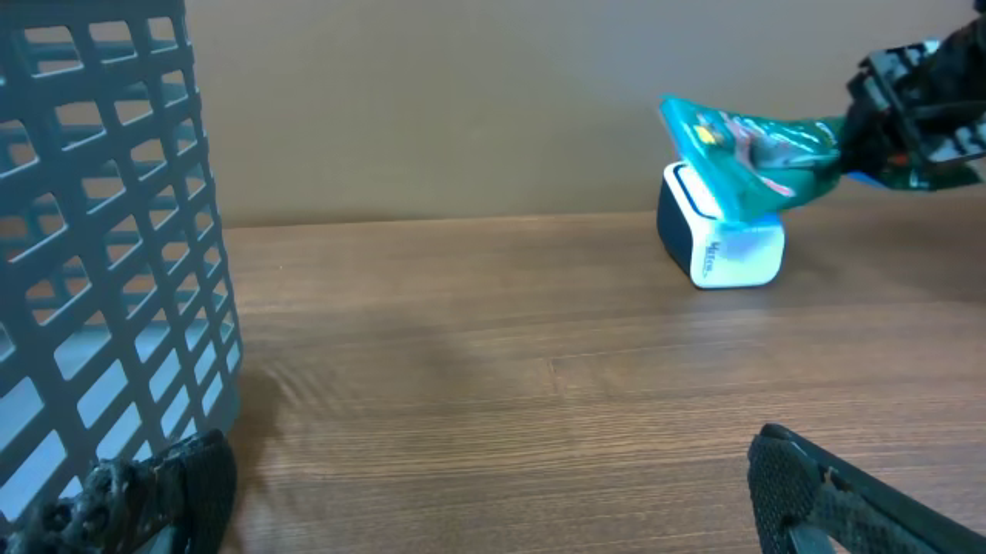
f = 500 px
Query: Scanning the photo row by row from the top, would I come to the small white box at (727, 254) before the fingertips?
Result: Yes.
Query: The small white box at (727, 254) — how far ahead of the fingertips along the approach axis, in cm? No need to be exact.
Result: Approximately 35 cm.
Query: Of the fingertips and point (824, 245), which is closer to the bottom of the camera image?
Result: The fingertips.
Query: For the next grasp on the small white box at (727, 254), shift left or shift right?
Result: Right.
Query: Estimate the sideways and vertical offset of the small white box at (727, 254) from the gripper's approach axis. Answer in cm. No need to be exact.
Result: Right: 21 cm / down: 11 cm.
